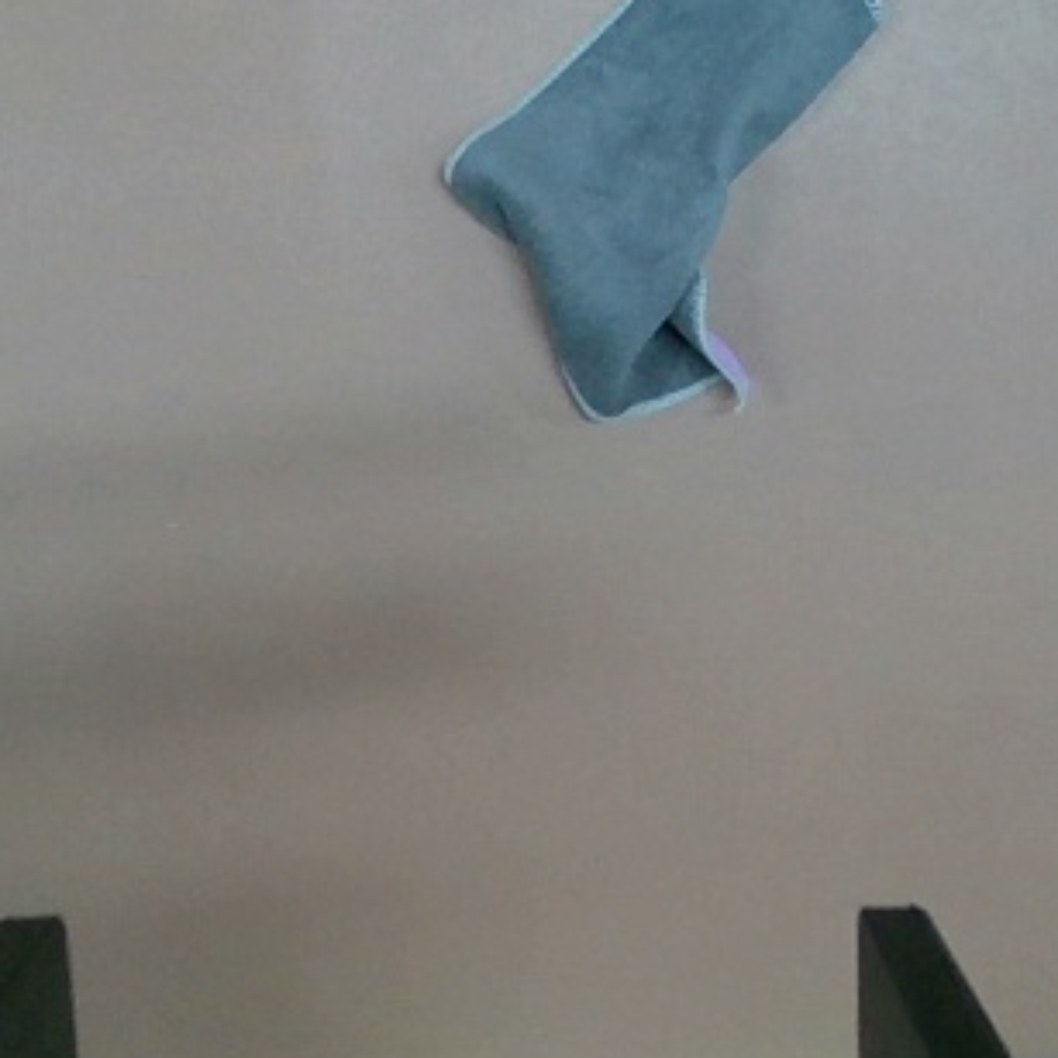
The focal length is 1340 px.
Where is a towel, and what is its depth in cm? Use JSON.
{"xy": [604, 174], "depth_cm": 61.9}
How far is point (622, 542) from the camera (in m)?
0.656
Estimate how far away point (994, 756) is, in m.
0.676
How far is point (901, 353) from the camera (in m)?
0.638
